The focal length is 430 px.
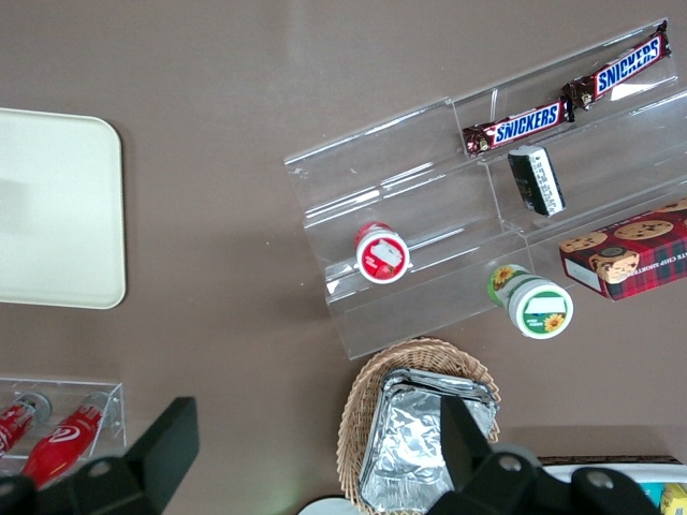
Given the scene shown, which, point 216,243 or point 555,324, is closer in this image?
point 555,324

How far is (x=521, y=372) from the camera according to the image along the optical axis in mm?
646

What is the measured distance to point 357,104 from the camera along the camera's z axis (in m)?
0.546

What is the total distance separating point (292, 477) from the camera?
67.9 centimetres

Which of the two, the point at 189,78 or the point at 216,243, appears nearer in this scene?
the point at 189,78

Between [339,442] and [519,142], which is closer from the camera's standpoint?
[519,142]

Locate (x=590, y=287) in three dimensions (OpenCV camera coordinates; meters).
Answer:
(0.233, 0.032, 0.414)

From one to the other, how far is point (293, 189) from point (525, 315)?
33.6cm

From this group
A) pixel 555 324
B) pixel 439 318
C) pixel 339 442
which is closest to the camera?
pixel 555 324

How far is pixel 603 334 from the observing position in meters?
0.635

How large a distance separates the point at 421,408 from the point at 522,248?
0.246m

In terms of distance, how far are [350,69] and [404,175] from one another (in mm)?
149

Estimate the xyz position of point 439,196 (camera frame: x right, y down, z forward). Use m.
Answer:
(0.122, -0.078, 0.579)

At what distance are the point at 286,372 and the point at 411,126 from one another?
0.396m

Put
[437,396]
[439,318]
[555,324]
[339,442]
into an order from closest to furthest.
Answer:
[555,324], [439,318], [437,396], [339,442]

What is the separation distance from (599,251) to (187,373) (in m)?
0.560

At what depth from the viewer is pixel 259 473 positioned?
2.214 feet

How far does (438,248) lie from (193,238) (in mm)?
338

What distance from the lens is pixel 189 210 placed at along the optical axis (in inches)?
22.74

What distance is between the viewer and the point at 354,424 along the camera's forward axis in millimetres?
621

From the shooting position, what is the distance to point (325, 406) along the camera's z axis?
65.4 cm

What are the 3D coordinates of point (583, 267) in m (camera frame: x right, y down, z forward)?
(0.225, 0.013, 0.413)

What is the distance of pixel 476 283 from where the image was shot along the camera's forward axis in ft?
1.643
